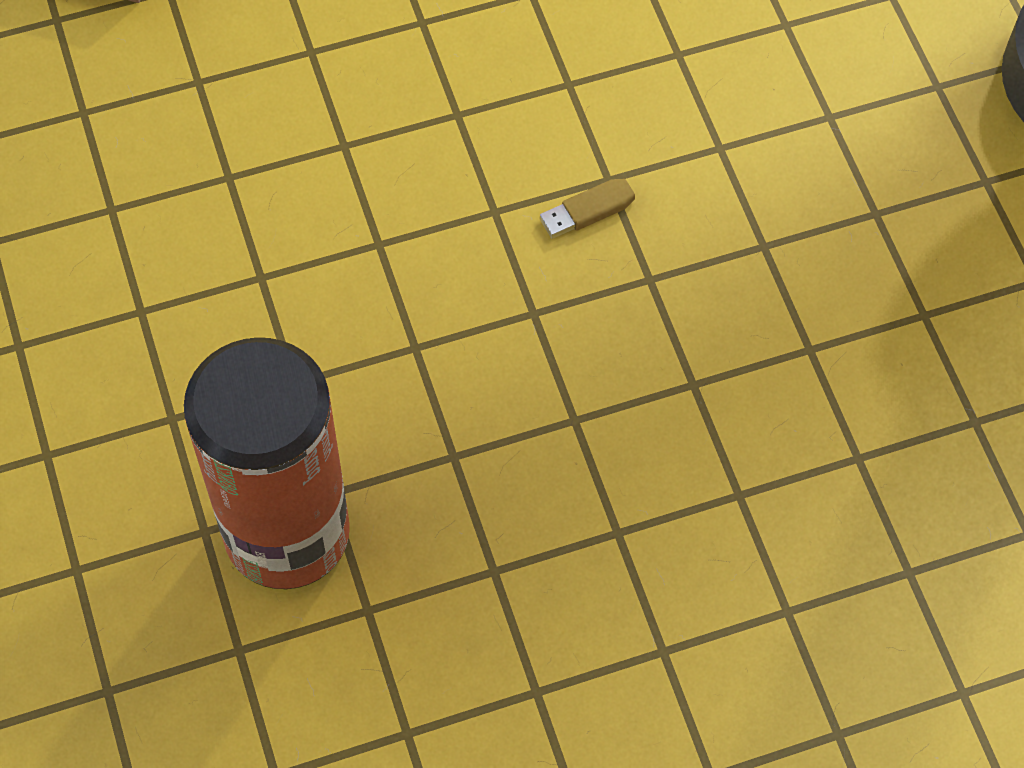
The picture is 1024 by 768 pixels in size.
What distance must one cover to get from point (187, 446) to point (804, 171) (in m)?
0.31

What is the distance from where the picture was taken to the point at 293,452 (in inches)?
28.66

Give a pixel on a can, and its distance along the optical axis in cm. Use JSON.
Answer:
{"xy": [269, 460], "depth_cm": 72.6}

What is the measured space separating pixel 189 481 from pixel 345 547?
0.07m

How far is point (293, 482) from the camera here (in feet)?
2.45

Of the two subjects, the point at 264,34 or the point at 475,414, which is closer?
the point at 475,414

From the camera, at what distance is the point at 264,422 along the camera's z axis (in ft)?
2.40

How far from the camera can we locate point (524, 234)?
92.0 centimetres

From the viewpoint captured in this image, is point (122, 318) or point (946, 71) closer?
point (122, 318)

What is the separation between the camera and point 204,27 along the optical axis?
3.172 feet

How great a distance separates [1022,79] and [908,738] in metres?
0.31

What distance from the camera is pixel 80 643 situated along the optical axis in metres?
0.83

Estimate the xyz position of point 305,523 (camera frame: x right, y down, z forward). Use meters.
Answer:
(-0.080, 0.054, 0.784)

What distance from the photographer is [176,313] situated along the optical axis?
900 mm

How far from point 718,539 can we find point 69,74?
14.83 inches

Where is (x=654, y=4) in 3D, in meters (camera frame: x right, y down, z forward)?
(0.069, -0.183, 0.976)

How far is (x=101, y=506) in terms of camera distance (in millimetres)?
859

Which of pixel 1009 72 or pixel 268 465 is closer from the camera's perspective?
pixel 268 465
